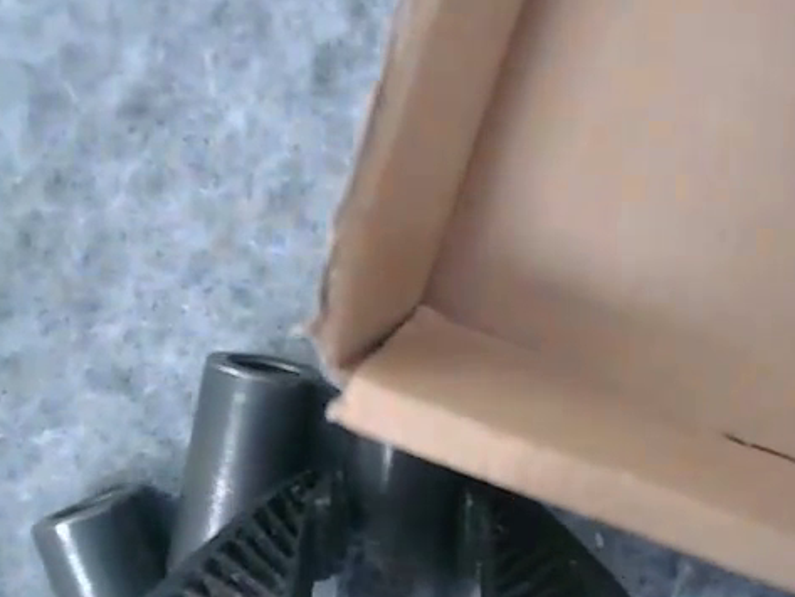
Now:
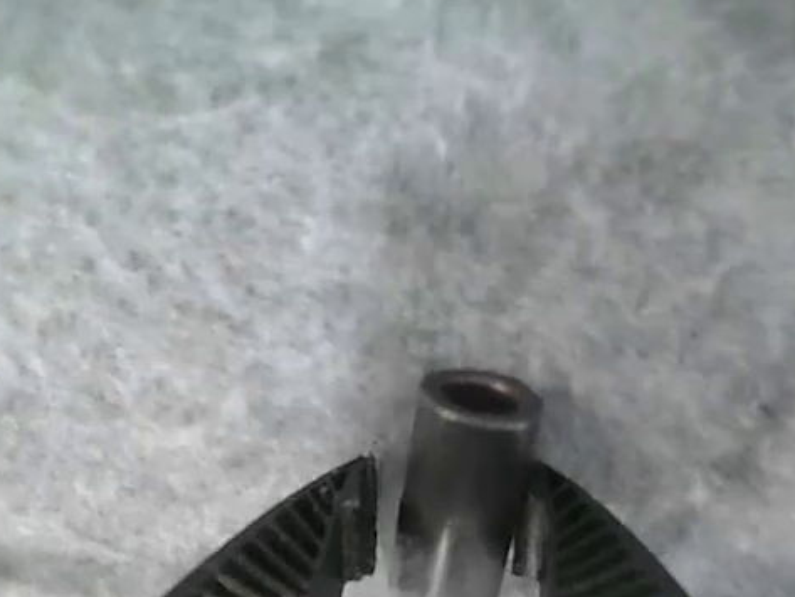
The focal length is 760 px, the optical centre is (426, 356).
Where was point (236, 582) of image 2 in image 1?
on the gripper
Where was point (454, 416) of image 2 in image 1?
moved
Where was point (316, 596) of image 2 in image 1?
on the gripper
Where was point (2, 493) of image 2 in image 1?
out of view
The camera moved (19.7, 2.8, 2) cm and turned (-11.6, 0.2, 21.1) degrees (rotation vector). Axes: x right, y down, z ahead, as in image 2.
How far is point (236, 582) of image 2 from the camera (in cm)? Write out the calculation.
Match in image 1: it moves with the camera, so can't triangulate
Depth by eye ≈ 9.9 cm
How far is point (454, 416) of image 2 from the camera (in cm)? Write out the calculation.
Match in image 1: it moved, so can't triangulate
Depth by eye ≈ 10.6 cm
